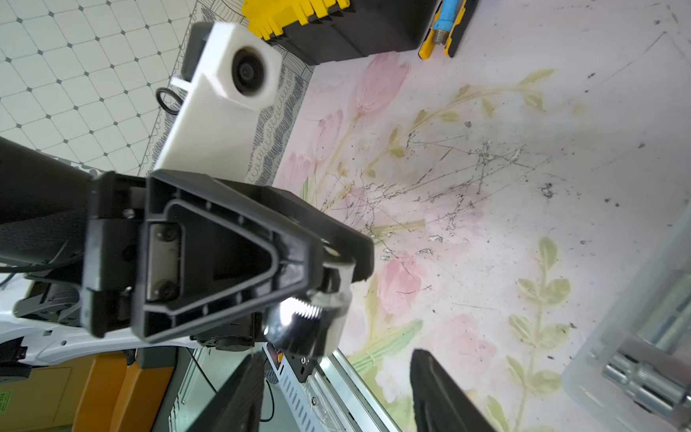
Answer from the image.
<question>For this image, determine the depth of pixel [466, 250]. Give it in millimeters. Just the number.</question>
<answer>284</answer>
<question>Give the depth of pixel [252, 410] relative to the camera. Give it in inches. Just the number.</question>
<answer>3.3</answer>
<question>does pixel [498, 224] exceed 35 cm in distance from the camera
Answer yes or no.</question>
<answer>no</answer>
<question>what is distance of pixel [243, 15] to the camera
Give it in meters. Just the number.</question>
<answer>0.543</answer>
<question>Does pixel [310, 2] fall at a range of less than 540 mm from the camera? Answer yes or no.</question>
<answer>yes</answer>
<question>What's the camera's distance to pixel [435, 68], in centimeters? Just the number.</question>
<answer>36.7</answer>
